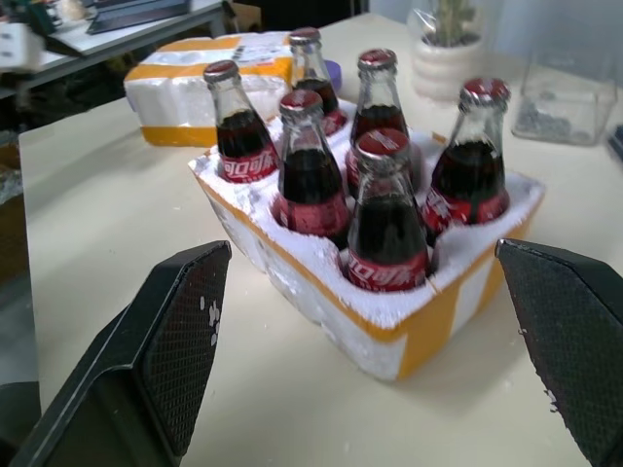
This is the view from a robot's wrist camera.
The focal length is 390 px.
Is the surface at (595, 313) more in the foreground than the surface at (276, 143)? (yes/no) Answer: Yes
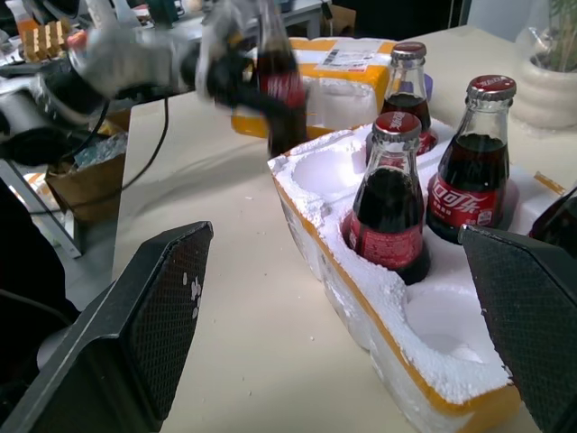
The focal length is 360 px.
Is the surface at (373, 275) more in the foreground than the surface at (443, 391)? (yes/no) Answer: No
